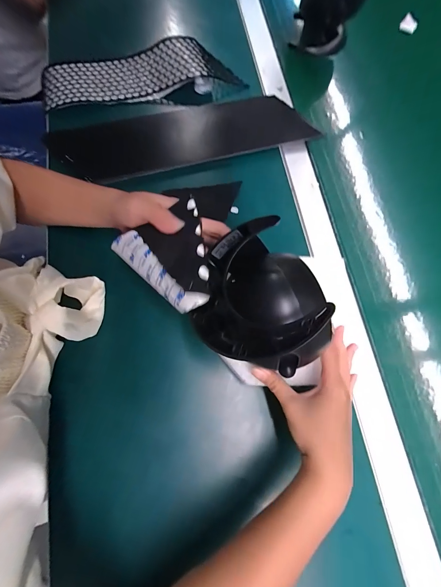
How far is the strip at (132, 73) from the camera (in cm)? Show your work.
Edges: (42, 92), (246, 83)
True size ≈ 33.6 cm
Size in pixels = √((246 - 42)² + (92 - 83)²) = 204 px
Focal length ≈ 270 px
Depth = focal length · true size / size in pixels = 270 · 33.6 / 204 = 44.5 cm
